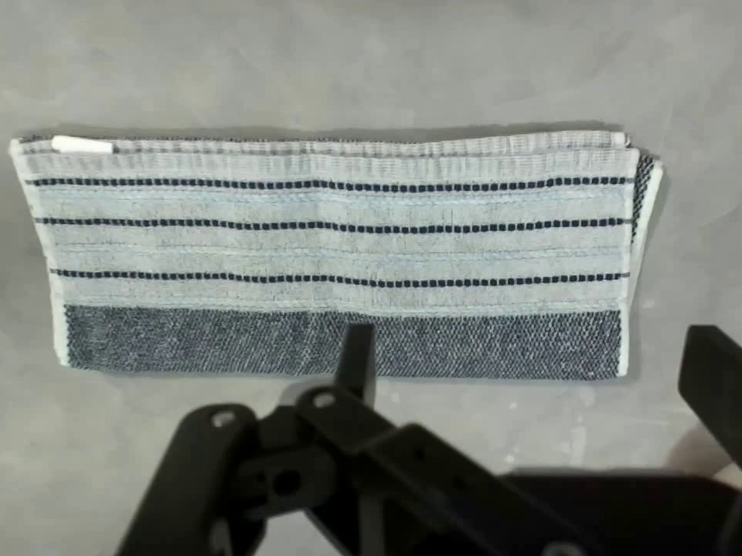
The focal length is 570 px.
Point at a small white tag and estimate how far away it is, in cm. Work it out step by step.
Location: (82, 145)
Opposite edges: (51, 144), (113, 145)
Size in pixels = √((113 - 51)² + (145 - 144)²) = 62 px
Actual size ≈ 4.2 cm
Distance = focal length · actual size / size in pixels = 570 · 4.2 / 62 = 38.6 cm
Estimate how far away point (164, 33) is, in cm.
35.3
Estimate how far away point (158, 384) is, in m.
0.46
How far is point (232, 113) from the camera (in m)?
0.37
